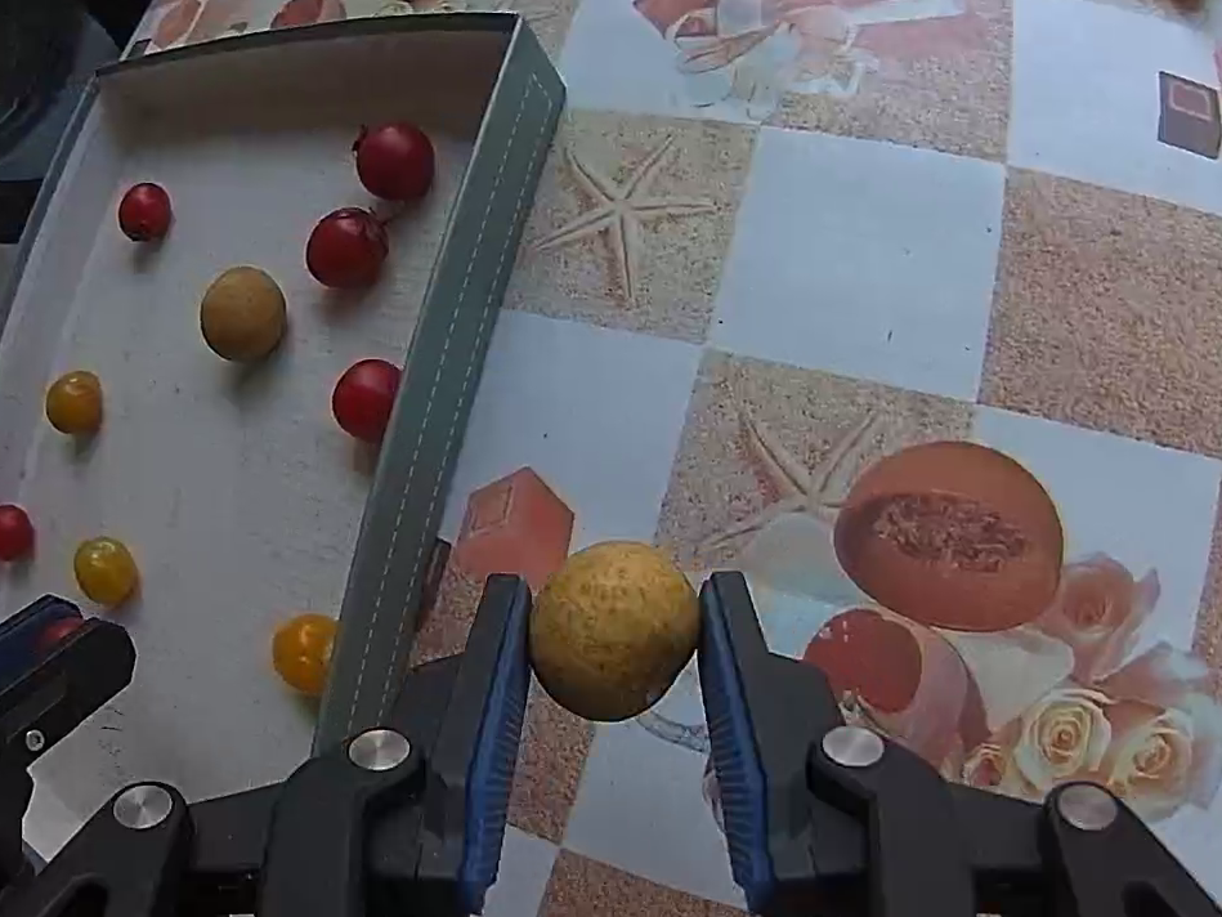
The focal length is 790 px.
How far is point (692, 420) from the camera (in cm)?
18.8
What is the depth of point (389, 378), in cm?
19.6
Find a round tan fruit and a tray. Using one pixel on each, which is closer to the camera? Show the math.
Round tan fruit: at (612, 622), depth ≈ 10.2 cm
Tray: at (246, 506), depth ≈ 21.7 cm
Comparison: 10.2 < 21.7
Closer: round tan fruit
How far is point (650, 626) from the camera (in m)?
0.10
